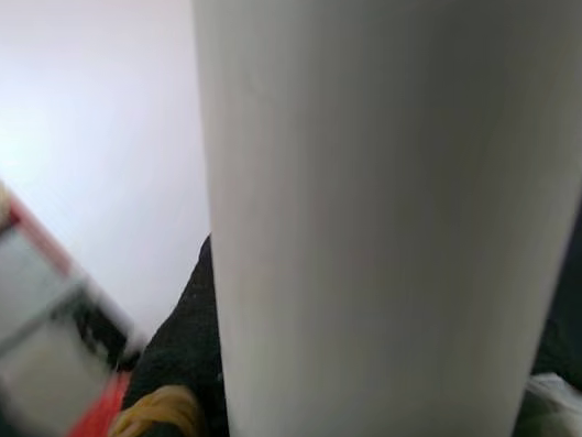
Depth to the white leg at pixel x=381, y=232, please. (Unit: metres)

0.052 metres

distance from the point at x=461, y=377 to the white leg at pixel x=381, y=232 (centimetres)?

2.5 centimetres

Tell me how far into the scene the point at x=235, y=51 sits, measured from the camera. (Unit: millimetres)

51 millimetres

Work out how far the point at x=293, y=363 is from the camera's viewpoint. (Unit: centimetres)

6.1 centimetres

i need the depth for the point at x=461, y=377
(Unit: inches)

2.4 inches

